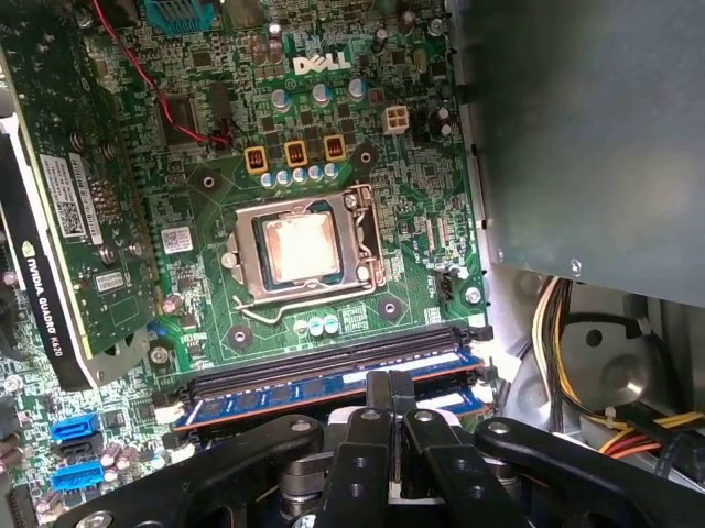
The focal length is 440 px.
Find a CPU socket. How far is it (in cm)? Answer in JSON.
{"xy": [302, 250], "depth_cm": 20.6}
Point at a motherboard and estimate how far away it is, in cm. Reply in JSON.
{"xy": [266, 208], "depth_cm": 20.4}
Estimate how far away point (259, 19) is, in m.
0.197
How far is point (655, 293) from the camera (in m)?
0.121
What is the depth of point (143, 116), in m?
0.197
